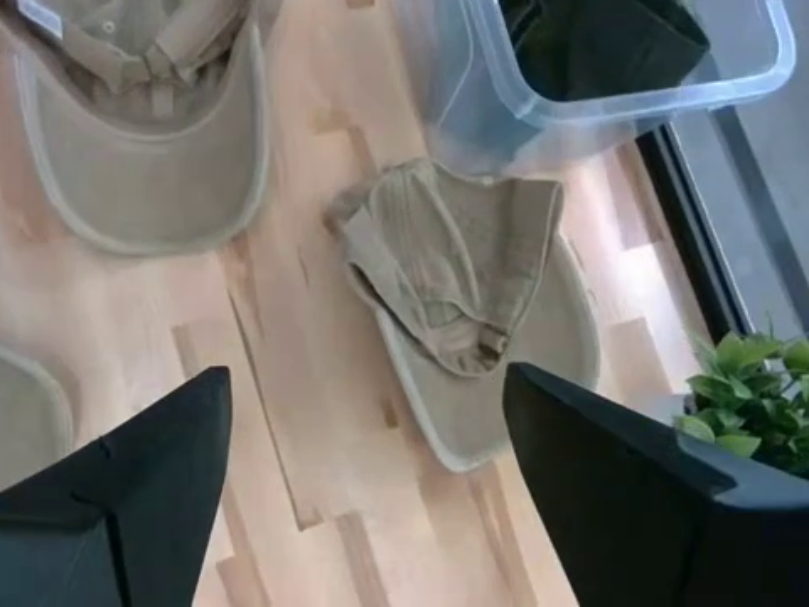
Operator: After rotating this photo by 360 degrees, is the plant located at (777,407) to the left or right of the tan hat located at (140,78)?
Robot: Right
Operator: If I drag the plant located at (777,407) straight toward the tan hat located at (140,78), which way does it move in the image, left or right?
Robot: Left
